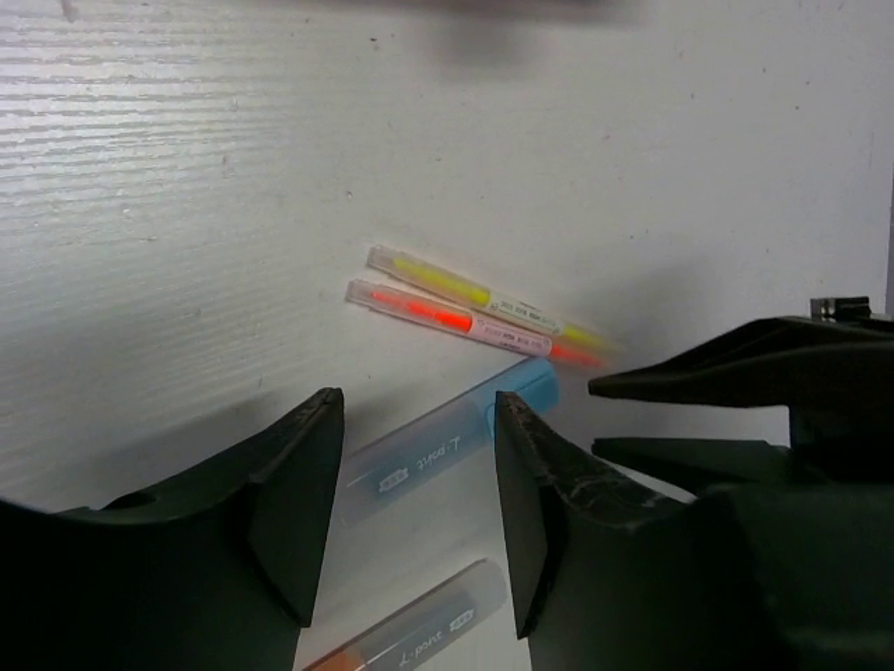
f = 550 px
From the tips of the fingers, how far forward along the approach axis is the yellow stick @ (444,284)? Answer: The fingertips would draw even with the yellow stick @ (444,284) after a forward move of 7.2 centimeters.
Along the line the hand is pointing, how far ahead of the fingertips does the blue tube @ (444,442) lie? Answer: In the gripper's forward direction, the gap from the tips to the blue tube @ (444,442) measures 2.4 centimeters.
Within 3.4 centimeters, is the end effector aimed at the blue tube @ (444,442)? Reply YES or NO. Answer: NO
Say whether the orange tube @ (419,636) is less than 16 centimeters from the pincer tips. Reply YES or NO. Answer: YES
